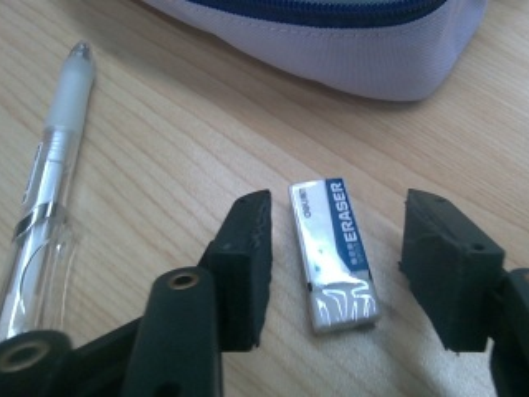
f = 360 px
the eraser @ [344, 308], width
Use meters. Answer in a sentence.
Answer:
A gripper closing on the eraser @ [344, 308] needs an opening of about 0.017 meters.
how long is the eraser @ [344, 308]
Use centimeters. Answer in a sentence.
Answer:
Taking its longest dimension, the eraser @ [344, 308] measures about 4.3 centimeters.
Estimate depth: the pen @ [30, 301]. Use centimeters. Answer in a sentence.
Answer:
From the lens, the pen @ [30, 301] is about 9.9 centimeters away.
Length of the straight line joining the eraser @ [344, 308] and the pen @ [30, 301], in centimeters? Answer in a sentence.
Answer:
From the eraser @ [344, 308] to the pen @ [30, 301] it is 8.7 centimeters.
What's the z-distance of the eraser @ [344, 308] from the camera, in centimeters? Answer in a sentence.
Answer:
From where the picture was taken, the eraser @ [344, 308] is about 9.3 centimeters away.
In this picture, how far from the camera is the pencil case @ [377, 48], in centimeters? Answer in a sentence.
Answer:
The depth of the pencil case @ [377, 48] is 11.5 centimeters.
